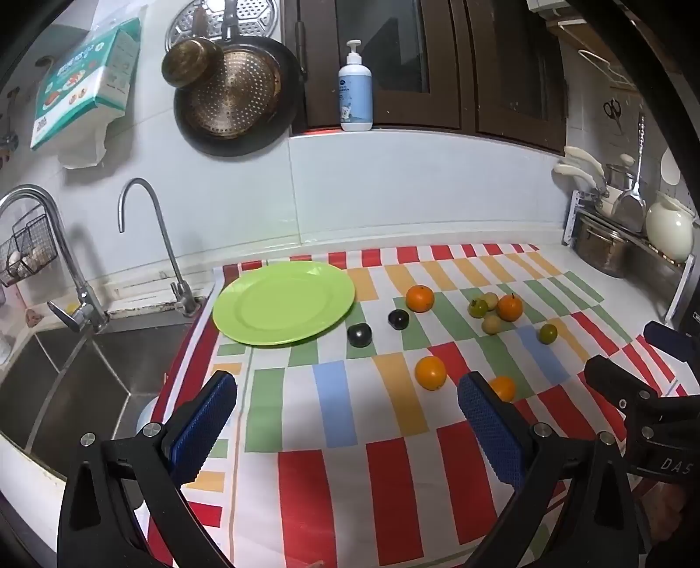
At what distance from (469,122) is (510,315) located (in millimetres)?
446

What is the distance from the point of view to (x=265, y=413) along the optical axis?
25.0 centimetres

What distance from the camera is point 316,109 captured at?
0.427 meters

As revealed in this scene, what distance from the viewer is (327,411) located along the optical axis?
0.822 ft

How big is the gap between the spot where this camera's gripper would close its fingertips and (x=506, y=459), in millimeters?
87

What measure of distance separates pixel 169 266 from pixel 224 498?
1.544 ft

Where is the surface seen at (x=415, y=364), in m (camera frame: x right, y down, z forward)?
(0.079, 0.078, 0.296)

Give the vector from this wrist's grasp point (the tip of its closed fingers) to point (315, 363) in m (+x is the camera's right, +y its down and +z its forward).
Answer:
(-0.037, 0.043, 0.177)

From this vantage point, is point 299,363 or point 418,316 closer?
point 299,363

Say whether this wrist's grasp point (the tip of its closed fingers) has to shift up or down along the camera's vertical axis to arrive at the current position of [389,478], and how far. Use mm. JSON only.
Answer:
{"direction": "down", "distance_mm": 118}

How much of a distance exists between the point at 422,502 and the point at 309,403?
15.0cm

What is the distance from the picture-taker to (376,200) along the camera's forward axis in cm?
48.6

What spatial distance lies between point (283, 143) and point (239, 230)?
0.596ft

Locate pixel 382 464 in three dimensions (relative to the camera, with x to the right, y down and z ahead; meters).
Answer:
(0.031, 0.145, 0.199)

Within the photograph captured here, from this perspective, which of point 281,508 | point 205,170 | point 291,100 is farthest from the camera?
point 205,170

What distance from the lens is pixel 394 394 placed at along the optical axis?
0.863 ft

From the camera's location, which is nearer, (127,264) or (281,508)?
(281,508)

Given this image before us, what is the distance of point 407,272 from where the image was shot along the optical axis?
0.476 m

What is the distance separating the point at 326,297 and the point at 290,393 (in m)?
0.175

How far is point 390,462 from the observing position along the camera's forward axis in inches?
7.90

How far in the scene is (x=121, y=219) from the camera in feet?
0.746

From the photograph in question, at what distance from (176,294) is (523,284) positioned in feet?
2.023

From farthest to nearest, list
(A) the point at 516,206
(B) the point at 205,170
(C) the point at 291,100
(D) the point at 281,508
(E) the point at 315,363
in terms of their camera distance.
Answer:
1. (A) the point at 516,206
2. (B) the point at 205,170
3. (C) the point at 291,100
4. (E) the point at 315,363
5. (D) the point at 281,508

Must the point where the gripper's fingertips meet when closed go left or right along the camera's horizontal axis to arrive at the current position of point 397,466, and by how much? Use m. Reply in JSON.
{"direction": "right", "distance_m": 0.044}

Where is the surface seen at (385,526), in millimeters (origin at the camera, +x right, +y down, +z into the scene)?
(30, 178, 151)

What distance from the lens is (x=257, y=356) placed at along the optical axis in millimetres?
320

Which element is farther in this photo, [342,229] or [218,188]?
[342,229]
